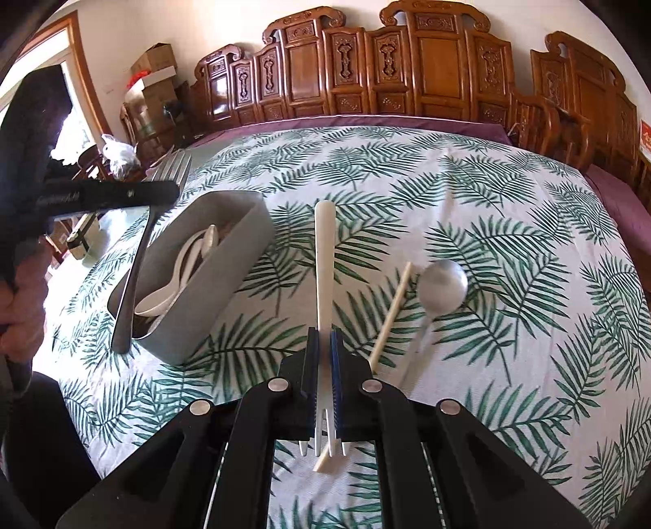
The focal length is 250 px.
In camera coordinates, the spot at pixel (x=239, y=328) has a depth of 217 mm.
The distance from the camera to the spot at pixel (x=167, y=334) is 174 mm.
In camera coordinates, the spot at pixel (x=150, y=380) has a depth of 190 mm.
Of the two, the spot at pixel (x=365, y=136) and the spot at pixel (x=414, y=323), the farther is the spot at pixel (x=365, y=136).
Along the camera's viewing axis, the spot at pixel (x=374, y=283) is 223 mm out.
